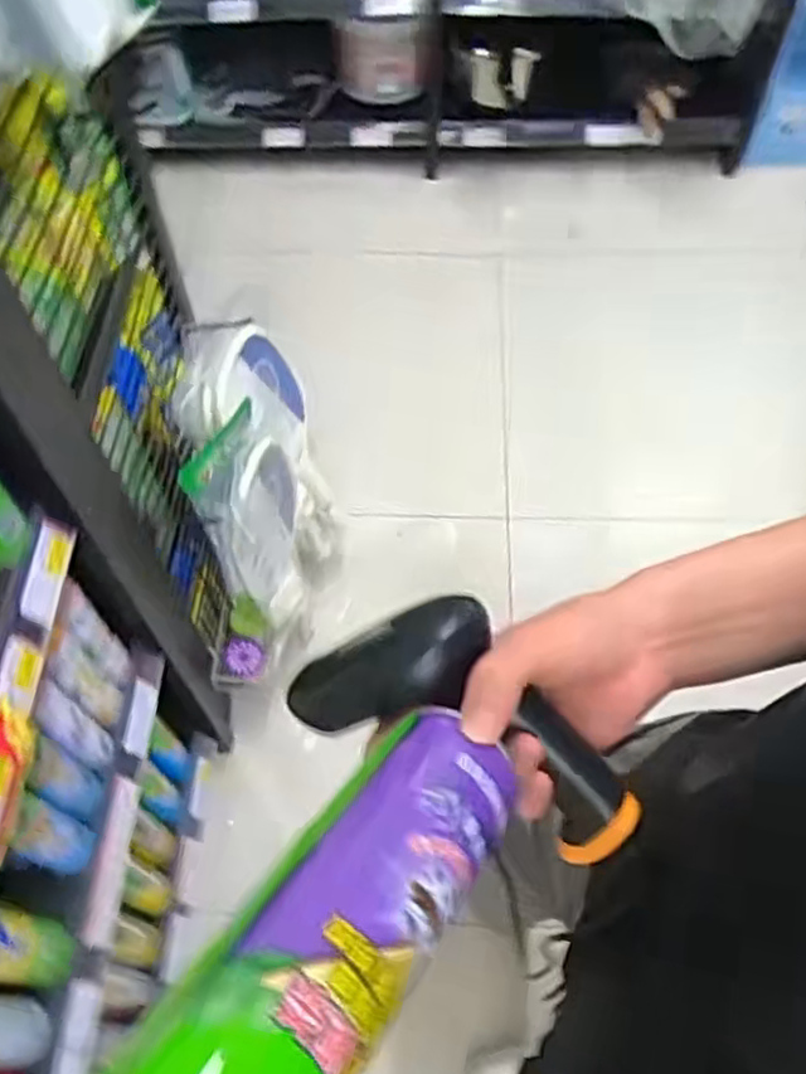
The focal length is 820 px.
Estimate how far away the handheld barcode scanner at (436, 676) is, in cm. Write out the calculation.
Edge pixels: (313, 660), (637, 828)
True span ≈ 17.9 cm
Apparent span = √((637 − 313)² + (828 − 660)²) = 365 px
Depth = focal length × true span / apparent span = 820 × 17.9 / 365 = 40.2 cm
